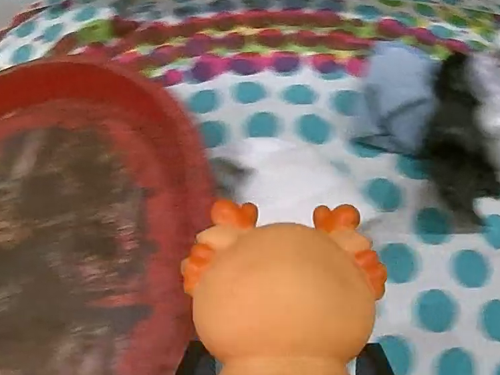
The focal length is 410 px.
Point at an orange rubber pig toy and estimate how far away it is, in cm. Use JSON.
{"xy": [285, 297], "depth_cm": 10.0}
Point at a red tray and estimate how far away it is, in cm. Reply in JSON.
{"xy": [7, 297], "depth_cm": 20.9}
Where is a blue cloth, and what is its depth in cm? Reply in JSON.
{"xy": [396, 104], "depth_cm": 22.9}
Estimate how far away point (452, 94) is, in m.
0.238
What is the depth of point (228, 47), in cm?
30.4
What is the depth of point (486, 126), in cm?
21.5
